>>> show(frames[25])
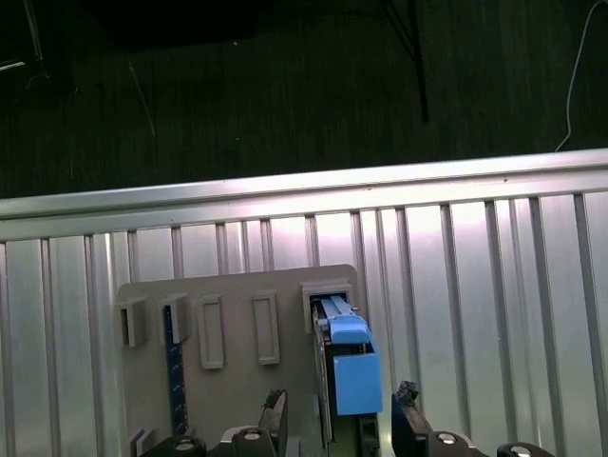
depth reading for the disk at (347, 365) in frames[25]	17 centimeters.
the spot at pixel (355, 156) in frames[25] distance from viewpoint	112 centimeters.
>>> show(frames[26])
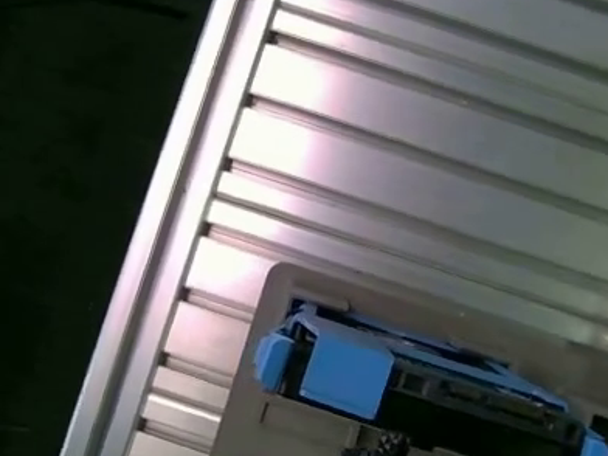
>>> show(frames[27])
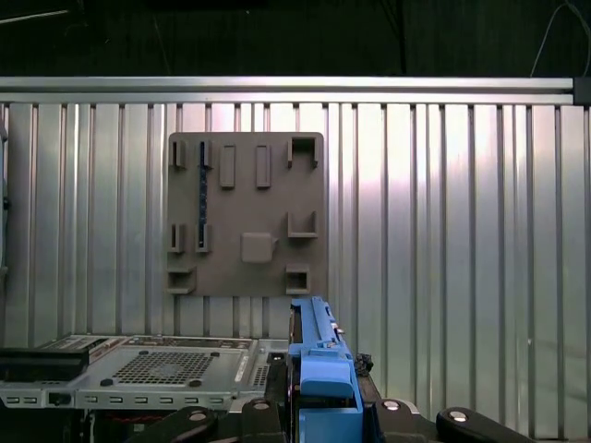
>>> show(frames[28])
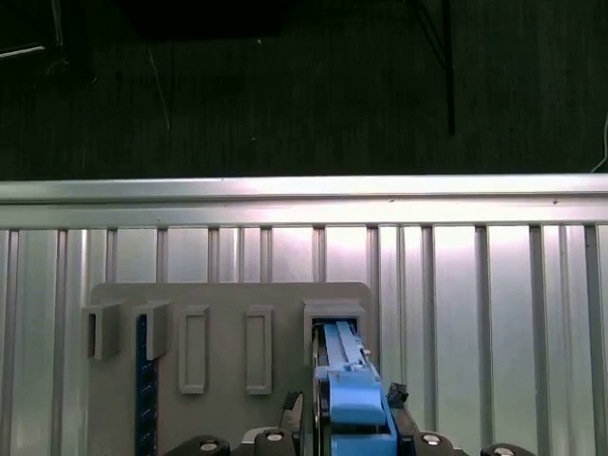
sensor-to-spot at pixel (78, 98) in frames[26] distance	119 centimeters.
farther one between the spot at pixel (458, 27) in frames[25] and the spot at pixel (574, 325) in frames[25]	The spot at pixel (458, 27) in frames[25].
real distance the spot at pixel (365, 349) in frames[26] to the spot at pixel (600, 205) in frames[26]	22 centimeters.
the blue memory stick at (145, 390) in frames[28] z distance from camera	25 centimeters.
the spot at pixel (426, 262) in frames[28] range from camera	28 centimeters.
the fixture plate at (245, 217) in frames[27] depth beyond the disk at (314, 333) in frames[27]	30 centimeters.
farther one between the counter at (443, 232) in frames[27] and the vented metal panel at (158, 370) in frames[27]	The counter.
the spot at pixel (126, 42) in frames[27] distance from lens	130 centimeters.
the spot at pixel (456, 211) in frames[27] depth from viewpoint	49 centimeters.
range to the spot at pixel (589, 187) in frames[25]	33 centimeters.
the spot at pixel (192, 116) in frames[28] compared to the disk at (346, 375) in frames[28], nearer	The disk at (346, 375) in frames[28].
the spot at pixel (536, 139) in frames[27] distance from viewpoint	49 centimeters.
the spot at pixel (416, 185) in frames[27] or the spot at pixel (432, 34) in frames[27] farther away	The spot at pixel (432, 34) in frames[27].
